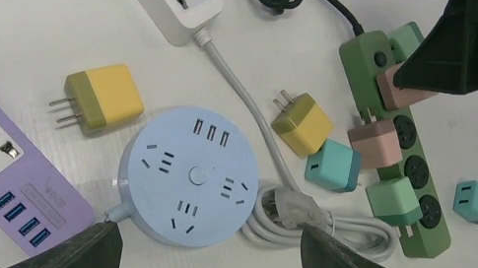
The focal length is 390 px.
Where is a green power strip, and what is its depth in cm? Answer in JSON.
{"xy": [370, 53], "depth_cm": 39.4}
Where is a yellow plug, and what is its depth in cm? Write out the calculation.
Position in the image: (102, 95)
Edges: (85, 71), (104, 128)
Size in the image = √((104 - 85)² + (128 - 71)²) = 60 px
Real size ≈ 4.1 cm
Distance from the camera = focal length × real size / size in the image = 390 × 4.1 / 60 = 26.6 cm
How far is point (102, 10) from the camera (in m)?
0.30
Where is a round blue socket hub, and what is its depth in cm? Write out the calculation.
Position in the image: (188, 168)
Edges: (140, 131), (239, 229)
Size in the image = √((239 - 140)² + (229 - 131)²) = 139 px
Real size ≈ 10.6 cm
Distance from the camera = focal length × real size / size in the image = 390 × 10.6 / 139 = 29.7 cm
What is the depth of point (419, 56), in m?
0.34
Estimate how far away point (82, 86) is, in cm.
26.5
